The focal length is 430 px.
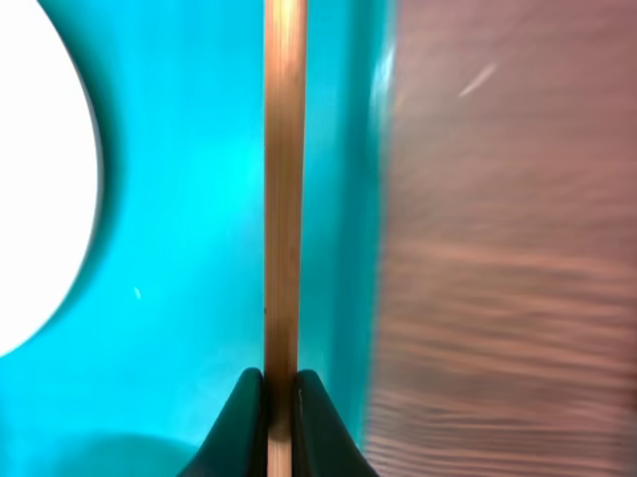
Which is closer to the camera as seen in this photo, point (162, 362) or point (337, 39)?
point (337, 39)

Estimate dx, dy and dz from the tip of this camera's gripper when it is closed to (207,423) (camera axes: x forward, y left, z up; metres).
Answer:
(0.104, 0.043, -0.053)

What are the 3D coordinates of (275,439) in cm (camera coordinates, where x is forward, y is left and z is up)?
(9.0, 0.9, -4.2)

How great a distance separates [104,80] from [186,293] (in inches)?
3.97

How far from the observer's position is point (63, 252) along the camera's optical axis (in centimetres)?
17.9

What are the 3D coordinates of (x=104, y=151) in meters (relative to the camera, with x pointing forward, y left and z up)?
(0.183, 0.096, 0.039)

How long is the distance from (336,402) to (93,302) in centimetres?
12.1

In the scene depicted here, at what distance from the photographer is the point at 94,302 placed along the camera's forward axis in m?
0.19

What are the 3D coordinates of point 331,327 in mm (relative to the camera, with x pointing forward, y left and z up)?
(187, -5, -39)

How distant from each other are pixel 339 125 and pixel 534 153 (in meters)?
0.08

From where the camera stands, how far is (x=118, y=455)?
0.665ft

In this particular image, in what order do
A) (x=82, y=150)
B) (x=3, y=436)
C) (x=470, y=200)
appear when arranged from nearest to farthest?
(x=82, y=150) < (x=470, y=200) < (x=3, y=436)

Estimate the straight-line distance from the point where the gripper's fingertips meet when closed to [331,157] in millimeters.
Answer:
108

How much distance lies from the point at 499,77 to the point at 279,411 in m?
0.15

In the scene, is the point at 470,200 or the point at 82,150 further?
the point at 470,200

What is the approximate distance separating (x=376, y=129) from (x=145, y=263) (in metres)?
0.12

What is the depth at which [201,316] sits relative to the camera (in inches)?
7.54

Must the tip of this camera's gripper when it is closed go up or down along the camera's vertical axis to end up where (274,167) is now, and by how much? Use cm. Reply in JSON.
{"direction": "up", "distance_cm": 4.8}

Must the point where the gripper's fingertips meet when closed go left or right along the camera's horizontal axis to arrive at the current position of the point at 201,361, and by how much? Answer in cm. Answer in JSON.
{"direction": "left", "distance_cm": 4.5}

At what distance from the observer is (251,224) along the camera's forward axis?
7.27 inches

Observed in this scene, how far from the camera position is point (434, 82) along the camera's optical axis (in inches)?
6.97

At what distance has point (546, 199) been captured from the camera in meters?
0.18

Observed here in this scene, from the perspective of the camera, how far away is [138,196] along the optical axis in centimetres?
18.5

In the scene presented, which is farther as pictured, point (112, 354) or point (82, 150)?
point (112, 354)

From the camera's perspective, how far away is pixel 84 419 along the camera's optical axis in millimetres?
201

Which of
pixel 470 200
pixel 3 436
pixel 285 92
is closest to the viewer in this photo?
pixel 285 92

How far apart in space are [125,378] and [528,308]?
0.18m
